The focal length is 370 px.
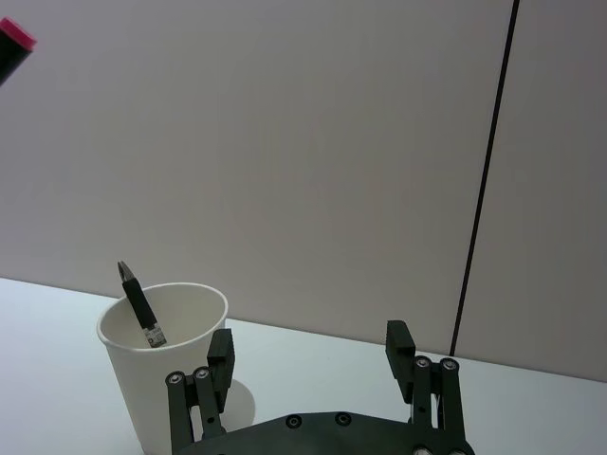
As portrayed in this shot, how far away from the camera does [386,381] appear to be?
0.38 metres

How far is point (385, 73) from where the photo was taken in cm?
32.2

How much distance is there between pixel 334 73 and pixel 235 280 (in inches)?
10.21

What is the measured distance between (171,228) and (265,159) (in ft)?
0.50

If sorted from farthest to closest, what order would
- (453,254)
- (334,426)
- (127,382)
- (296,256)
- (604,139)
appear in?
(296,256), (453,254), (604,139), (127,382), (334,426)

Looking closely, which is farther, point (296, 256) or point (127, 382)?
point (296, 256)

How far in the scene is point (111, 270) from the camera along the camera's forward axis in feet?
1.64

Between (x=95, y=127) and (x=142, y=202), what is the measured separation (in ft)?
0.32

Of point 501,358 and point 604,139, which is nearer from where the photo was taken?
point 604,139

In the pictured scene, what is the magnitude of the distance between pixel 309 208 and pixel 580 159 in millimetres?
242

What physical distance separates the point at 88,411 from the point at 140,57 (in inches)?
13.71

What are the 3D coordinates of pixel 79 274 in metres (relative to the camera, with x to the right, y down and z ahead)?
(-0.309, 0.065, 0.518)

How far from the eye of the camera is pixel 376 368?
396mm

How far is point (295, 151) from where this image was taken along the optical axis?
0.37 m

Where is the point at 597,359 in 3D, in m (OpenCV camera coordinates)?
(0.298, 0.133, 0.373)

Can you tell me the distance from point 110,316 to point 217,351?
168mm

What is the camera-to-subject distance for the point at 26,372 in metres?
0.39

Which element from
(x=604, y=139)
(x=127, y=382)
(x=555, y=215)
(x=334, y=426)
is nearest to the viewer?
(x=334, y=426)

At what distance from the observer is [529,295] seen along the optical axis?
14.38 inches

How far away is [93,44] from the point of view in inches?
15.04

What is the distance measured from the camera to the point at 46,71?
0.41 m

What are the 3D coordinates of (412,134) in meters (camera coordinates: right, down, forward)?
(0.100, -0.085, 0.337)

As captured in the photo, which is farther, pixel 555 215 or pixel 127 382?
pixel 555 215
